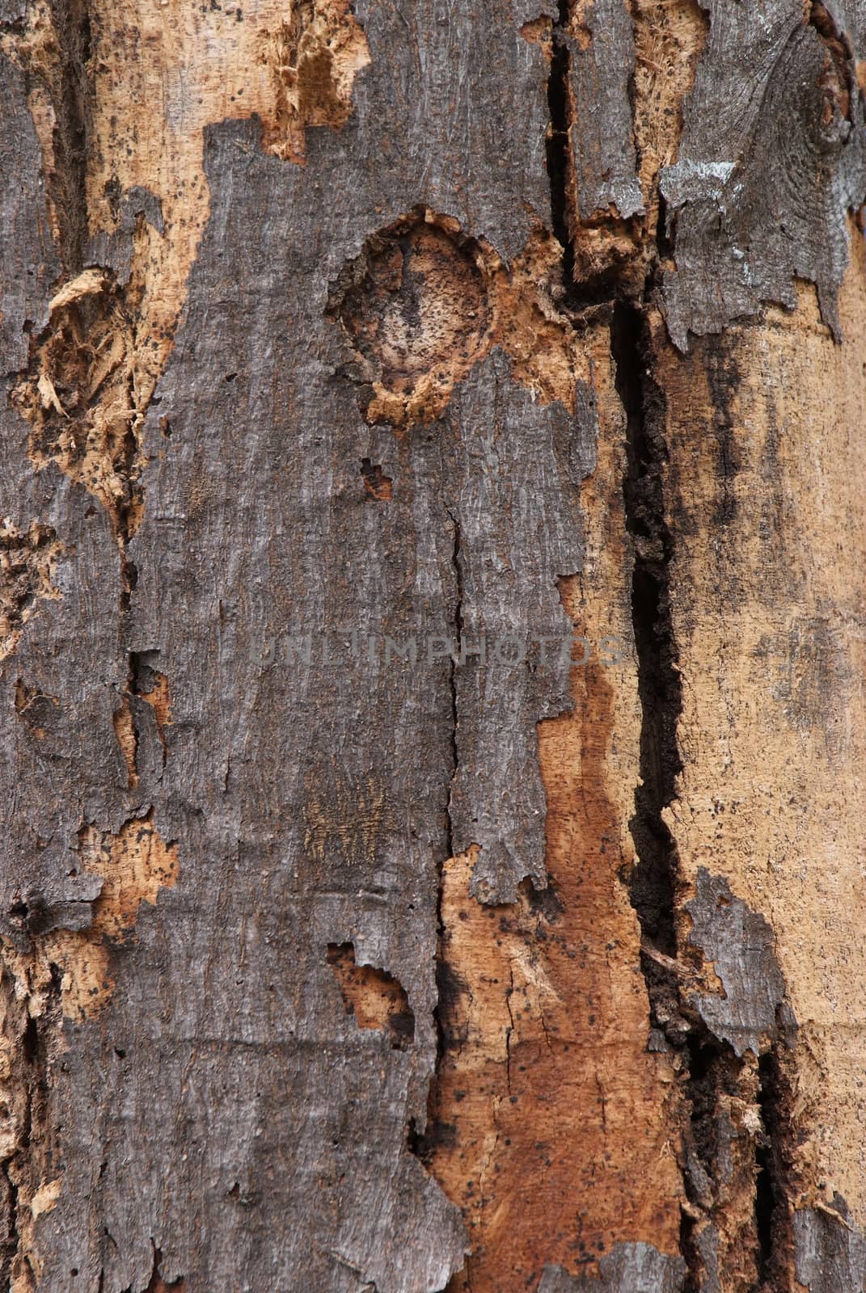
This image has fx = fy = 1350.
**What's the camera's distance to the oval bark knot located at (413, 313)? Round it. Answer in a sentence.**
The estimated depth of the oval bark knot located at (413, 313) from the camera is 0.41 metres.

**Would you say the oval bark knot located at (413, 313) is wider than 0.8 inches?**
yes

